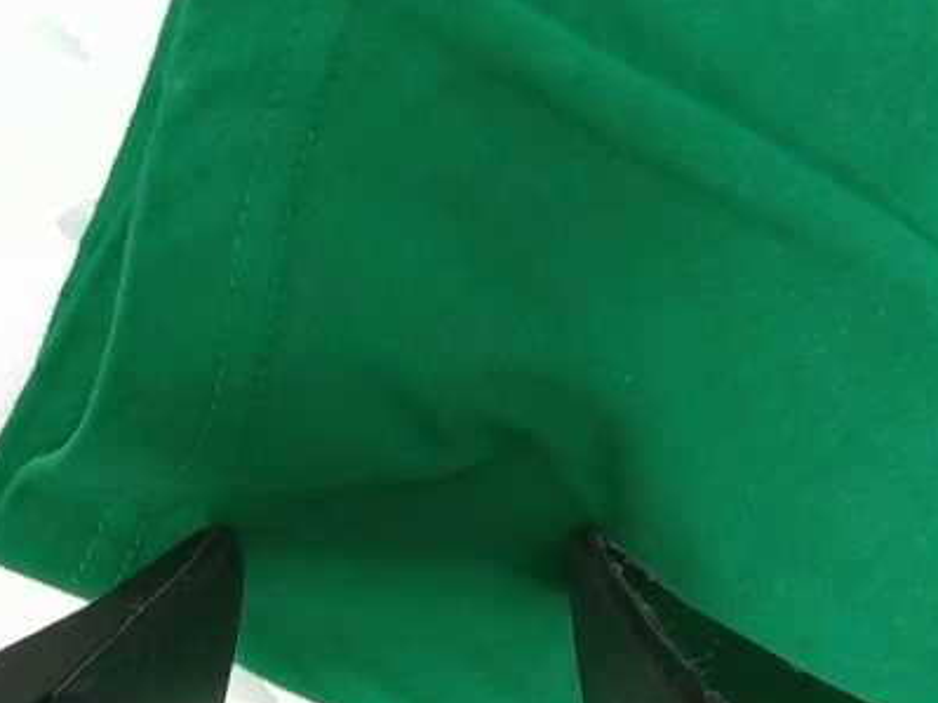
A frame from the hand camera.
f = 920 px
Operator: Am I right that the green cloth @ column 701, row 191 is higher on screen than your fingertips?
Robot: yes
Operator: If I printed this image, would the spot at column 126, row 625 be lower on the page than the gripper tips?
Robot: yes
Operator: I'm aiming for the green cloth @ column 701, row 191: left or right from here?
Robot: right
